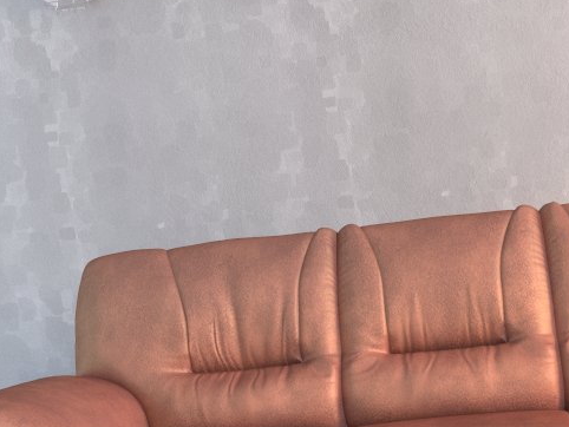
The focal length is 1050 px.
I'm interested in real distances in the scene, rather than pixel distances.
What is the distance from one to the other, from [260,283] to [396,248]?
0.38 metres

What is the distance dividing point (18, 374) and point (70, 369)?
0.67 feet

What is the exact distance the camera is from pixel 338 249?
2.87 meters

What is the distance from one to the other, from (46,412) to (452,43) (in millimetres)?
2098

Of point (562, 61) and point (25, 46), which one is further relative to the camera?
point (25, 46)

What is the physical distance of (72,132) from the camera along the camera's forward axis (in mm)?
3983

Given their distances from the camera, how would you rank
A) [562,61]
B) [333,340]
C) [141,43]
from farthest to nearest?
[141,43]
[562,61]
[333,340]

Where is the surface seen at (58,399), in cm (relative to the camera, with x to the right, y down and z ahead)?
(-52, 43, 244)

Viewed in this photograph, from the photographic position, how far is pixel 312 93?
12.5 feet

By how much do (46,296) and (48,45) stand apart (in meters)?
0.94

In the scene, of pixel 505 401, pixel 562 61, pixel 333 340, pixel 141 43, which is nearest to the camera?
pixel 505 401

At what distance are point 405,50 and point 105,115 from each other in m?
1.13

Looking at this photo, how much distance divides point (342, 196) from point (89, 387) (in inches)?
56.1

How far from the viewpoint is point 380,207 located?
3.77 meters

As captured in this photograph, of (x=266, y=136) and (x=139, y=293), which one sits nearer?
(x=139, y=293)

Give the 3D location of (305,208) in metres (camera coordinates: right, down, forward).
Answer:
(0.08, -0.02, 3.82)

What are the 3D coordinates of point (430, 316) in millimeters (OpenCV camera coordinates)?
(378, 267, 2685)

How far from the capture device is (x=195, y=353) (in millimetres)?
2803

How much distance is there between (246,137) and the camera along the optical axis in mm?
3863

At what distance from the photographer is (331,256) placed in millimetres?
2843

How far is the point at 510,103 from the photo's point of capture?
370 cm

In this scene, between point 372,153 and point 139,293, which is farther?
point 372,153

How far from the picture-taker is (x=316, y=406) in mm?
2622
